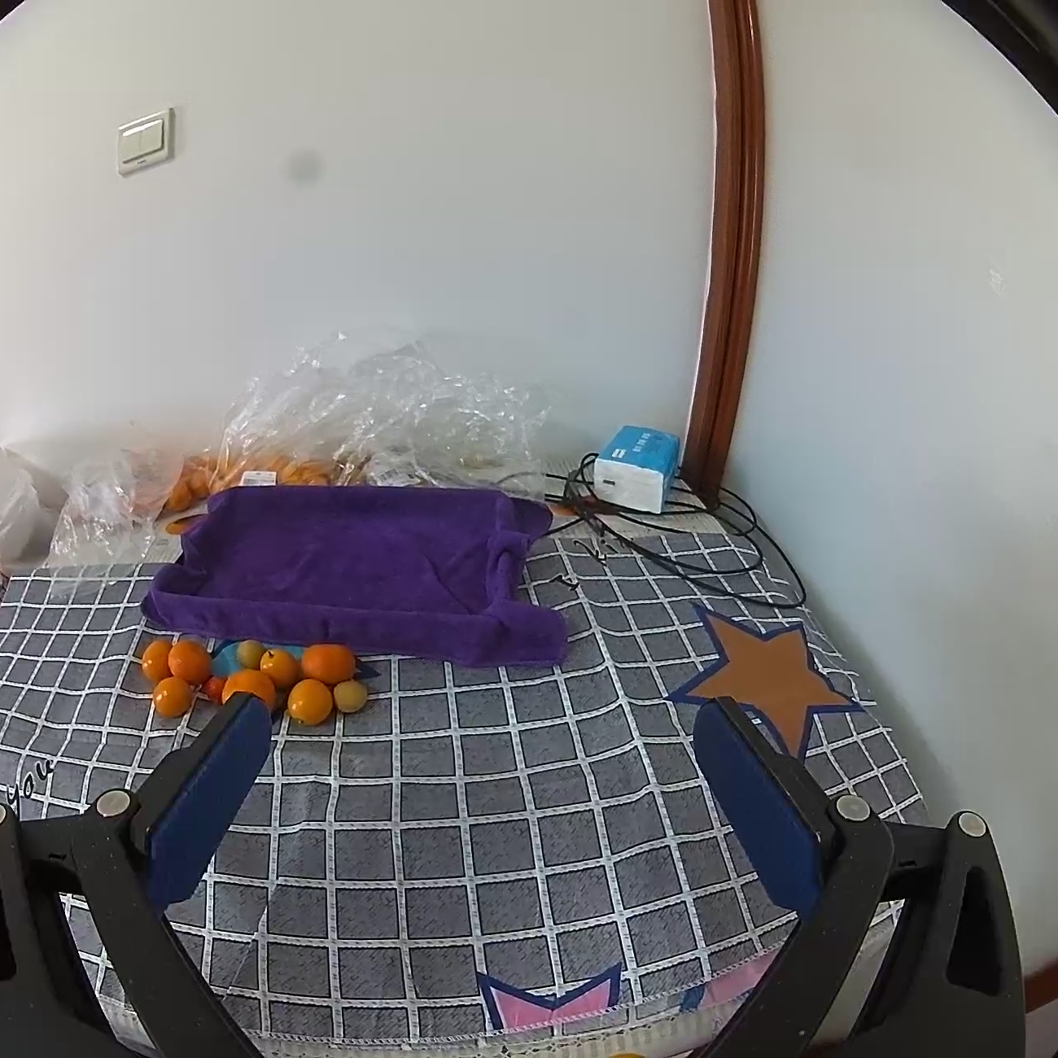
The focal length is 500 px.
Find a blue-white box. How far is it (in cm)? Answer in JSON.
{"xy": [636, 465], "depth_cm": 57.0}
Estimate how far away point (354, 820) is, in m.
0.278
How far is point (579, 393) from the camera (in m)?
0.679
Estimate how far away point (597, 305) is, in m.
0.611
